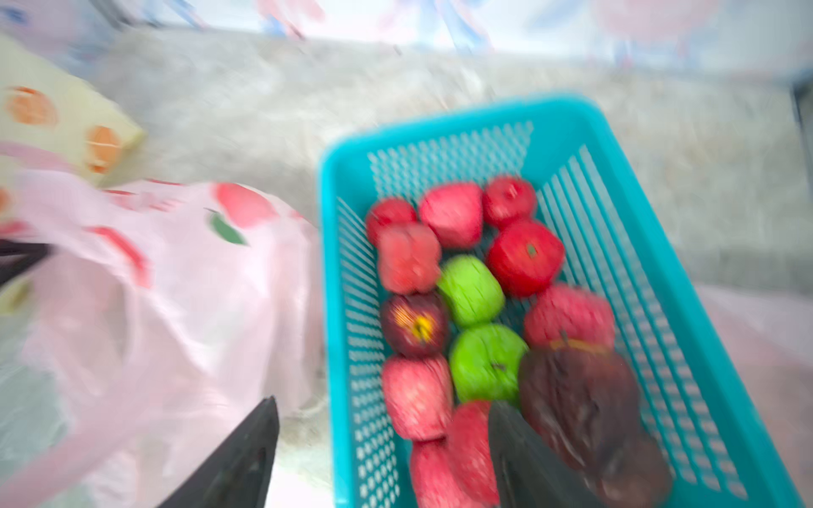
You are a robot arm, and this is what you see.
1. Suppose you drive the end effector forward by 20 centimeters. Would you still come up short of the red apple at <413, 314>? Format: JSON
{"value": false}
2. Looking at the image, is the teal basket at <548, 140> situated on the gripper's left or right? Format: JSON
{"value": "right"}
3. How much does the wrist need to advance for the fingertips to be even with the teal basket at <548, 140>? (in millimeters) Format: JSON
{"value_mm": 242}
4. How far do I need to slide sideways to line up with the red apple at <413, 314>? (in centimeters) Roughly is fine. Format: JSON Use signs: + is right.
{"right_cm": 2}
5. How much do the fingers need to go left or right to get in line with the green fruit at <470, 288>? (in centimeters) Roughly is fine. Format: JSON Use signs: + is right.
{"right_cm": 7}
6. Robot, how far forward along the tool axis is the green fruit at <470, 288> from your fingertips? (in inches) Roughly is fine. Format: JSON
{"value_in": 6}
